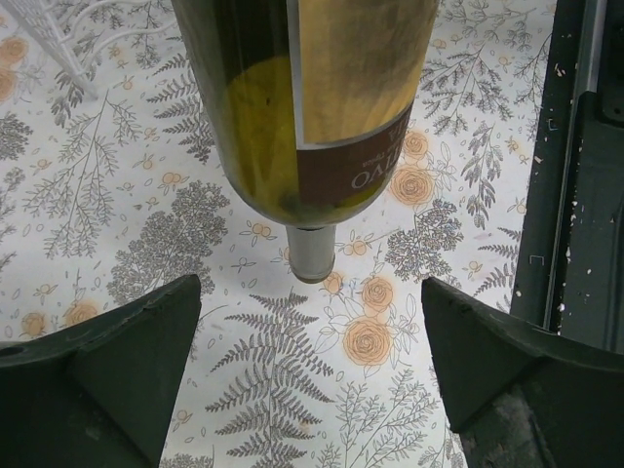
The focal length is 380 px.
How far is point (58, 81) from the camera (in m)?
0.37
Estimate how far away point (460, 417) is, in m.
0.11
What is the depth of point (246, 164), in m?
0.13
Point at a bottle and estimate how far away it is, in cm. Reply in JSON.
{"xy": [308, 82], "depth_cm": 9.1}
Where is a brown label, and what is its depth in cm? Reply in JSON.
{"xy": [334, 173], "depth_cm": 11.9}
